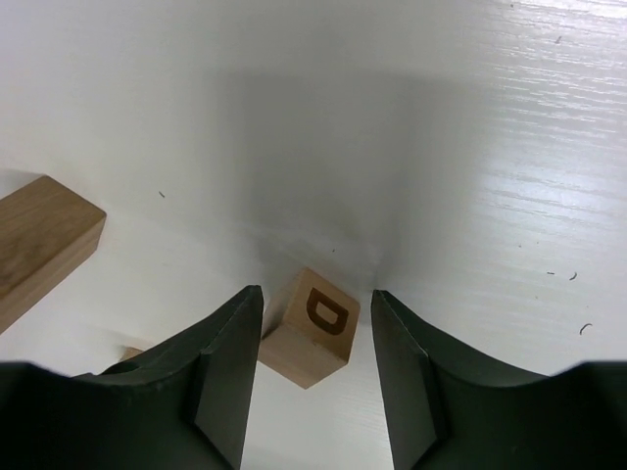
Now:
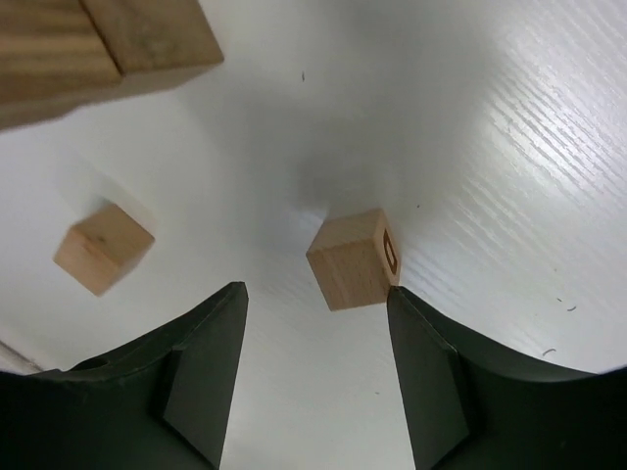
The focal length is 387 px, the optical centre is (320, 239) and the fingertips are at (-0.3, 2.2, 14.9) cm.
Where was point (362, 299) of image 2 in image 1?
[320, 371]
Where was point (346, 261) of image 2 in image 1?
[280, 346]
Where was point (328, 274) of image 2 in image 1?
[278, 363]
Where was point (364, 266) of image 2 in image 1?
[297, 344]
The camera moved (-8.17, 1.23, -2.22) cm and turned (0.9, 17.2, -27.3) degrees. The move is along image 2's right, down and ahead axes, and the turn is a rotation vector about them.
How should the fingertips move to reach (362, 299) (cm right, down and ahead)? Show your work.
Match in image 1: (320, 371)
Lens distortion: small
Corrected for the turn = (320, 371) rotated by (-0.9, -17.2, 27.3) degrees = (136, 343)
Parallax in x = 136 − 362 = -226 px
Pixels from centre = 136 − 320 = -184 px
Depth = (focal length × move right − pixels from centre × move ahead) / parallax = (387 × (-8.17) − (-184) × (-2.22)) / (-226) = (-3161.79 − 408.48) / (-226) = -3570.27 / (-226) = 15.8 cm
Right of the camera = (x − centre x) × depth / focal length = (362 − 320) × 15.8 / 387 = 1.7 cm
Down from the camera = (y − centre y) × depth / focal length = (299 − 239) × 15.8 / 387 = 2.4 cm
From the fingertips = (right, down, depth) − fingertips = (1.7, 2.4, 15.8) − (-0.3, 2.2, 14.9) = (2.0, 0.2, 0.9) cm
Between the fingers? maybe
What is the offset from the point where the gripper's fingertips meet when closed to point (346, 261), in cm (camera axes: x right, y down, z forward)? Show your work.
Match in image 1: (280, 346)
Lens distortion: small
Corrected for the turn = (280, 346) rotated by (-0.9, -17.2, 27.3) degrees = (106, 301)
Parallax in x = 106 − 346 = -240 px
Pixels from centre = 106 − 320 = -214 px
Depth = (focal length × move right − pixels from centre × move ahead) / parallax = (387 × (-8.17) − (-214) × (-2.22)) / (-240) = (-3161.79 − 475.08) / (-240) = -3636.87 / (-240) = 15.2 cm
Right of the camera = (x − centre x) × depth / focal length = (346 − 320) × 15.2 / 387 = 1.0 cm
Down from the camera = (y − centre y) × depth / focal length = (261 − 239) × 15.2 / 387 = 0.9 cm
From the fingertips = (right, down, depth) − fingertips = (1.0, 0.9, 15.2) − (-0.3, 2.2, 14.9) = (1.3, -1.3, 0.3) cm
Between the fingers? maybe
